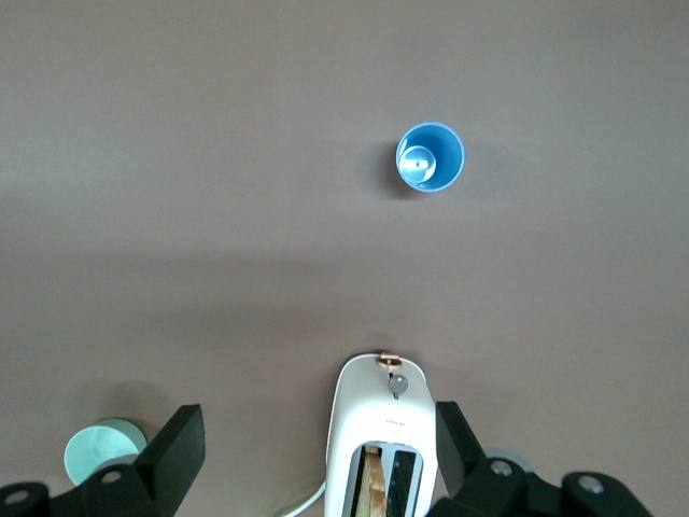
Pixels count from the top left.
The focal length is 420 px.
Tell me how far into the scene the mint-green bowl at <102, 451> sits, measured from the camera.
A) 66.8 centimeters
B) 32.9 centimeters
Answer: A
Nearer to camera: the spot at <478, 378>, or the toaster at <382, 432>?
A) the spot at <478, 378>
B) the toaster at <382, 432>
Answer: B
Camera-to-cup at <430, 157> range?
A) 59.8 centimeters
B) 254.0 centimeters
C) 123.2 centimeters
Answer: A
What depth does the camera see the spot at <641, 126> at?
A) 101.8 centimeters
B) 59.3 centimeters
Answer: B
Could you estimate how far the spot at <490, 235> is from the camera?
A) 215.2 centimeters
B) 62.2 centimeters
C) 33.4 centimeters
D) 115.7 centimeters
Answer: B
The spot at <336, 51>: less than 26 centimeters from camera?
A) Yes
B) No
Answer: B
